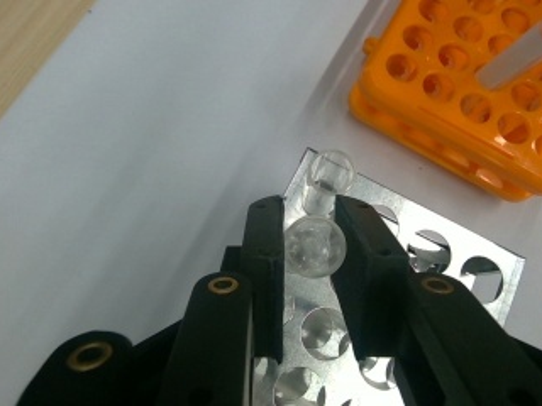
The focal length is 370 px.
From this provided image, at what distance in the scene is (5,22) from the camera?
0.264 meters

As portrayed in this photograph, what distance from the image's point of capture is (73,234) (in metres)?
0.210

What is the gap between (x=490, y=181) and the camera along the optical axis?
0.212 m

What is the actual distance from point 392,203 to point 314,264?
0.080 metres

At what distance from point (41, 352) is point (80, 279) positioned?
0.041 meters

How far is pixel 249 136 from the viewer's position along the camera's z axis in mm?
232

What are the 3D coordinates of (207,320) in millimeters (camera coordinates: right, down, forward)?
(-11, 20, 62)

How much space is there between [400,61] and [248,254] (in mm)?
169

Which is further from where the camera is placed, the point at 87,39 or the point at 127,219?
the point at 87,39

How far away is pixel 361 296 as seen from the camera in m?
0.077

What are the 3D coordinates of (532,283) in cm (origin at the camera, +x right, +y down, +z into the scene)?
(16.0, 4.9, 22.2)

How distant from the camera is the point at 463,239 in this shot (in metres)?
0.148

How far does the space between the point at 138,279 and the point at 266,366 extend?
107 millimetres

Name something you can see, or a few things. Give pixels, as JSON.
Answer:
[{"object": "metal rack", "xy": [458, 268]}, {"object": "clear uncapped glass tube", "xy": [314, 246]}]

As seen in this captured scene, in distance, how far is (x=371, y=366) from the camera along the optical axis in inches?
5.09

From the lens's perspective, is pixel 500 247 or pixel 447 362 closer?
pixel 447 362

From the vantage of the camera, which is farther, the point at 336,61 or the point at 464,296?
the point at 336,61

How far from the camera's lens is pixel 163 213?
216 mm
